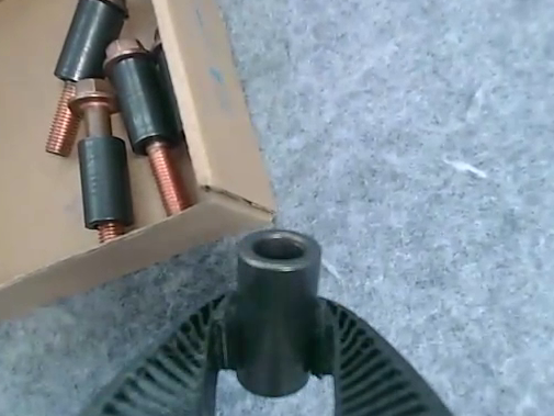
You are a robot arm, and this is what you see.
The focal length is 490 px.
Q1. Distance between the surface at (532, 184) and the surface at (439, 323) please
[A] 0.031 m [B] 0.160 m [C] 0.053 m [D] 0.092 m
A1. C

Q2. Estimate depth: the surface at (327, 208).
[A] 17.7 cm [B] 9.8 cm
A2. A

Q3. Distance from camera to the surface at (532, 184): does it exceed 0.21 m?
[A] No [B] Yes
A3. A

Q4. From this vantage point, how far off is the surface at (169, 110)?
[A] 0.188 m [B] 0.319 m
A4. A

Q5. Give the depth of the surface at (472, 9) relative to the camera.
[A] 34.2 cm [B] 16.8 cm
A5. B

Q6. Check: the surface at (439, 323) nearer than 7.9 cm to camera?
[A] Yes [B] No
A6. B

